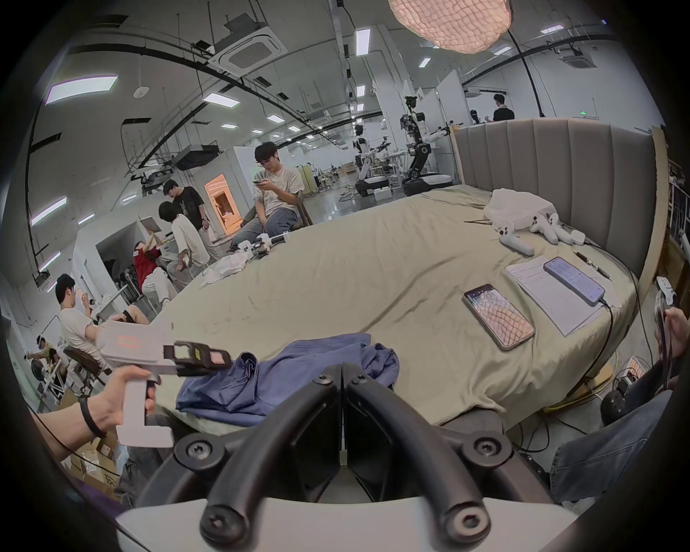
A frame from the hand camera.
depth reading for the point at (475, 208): 0.70 m
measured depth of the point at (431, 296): 0.39 m
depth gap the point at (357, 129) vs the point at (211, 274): 2.56 m
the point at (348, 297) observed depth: 0.48 m
